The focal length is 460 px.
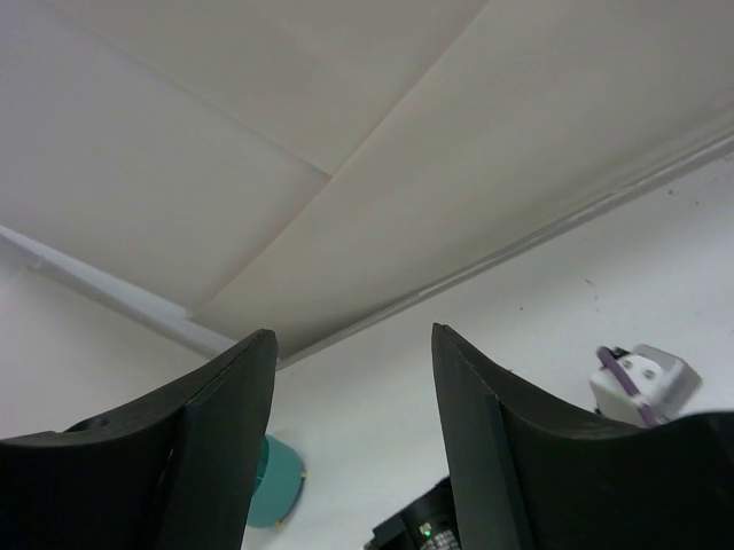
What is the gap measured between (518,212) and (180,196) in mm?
580

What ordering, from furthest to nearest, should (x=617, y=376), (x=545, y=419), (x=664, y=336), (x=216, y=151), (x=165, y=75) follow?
1. (x=216, y=151)
2. (x=165, y=75)
3. (x=664, y=336)
4. (x=617, y=376)
5. (x=545, y=419)

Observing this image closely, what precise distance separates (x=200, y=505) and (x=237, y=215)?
2.526ft

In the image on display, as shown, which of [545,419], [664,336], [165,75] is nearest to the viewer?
[545,419]

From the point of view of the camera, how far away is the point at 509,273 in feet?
2.53

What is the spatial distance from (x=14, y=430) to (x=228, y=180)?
56.8cm

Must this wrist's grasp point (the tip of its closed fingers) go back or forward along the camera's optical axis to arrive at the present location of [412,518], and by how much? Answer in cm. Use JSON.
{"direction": "forward", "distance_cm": 17.0}

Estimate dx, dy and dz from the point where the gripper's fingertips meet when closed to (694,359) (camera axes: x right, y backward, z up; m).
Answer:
(0.373, -0.358, -0.072)

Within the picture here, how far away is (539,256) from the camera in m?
0.75

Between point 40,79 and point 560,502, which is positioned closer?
point 560,502

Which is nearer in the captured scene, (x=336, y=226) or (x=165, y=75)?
(x=165, y=75)

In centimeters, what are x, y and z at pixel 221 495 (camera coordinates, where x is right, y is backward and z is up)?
(-3.1, -9.5, -4.6)

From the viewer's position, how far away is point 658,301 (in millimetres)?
572

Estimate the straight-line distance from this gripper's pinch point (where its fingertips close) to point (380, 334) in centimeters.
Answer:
76.6

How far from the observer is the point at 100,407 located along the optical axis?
88.9cm

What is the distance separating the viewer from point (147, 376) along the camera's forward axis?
98.8 cm

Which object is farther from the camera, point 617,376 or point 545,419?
point 617,376

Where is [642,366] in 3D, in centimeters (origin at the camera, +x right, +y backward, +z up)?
(18.6, -30.5, -6.0)

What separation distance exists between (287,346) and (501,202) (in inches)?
26.78

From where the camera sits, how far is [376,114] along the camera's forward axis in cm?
63.2

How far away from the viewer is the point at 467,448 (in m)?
0.10

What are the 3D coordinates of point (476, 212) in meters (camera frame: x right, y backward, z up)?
(0.181, -0.765, 0.111)

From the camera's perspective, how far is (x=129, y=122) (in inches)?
26.20

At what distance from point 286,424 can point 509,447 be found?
0.93 m

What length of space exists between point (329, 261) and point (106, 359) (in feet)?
1.70

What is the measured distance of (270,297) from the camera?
99.5 cm

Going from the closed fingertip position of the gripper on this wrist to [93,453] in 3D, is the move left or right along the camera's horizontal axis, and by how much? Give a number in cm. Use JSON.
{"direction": "left", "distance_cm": 2.7}
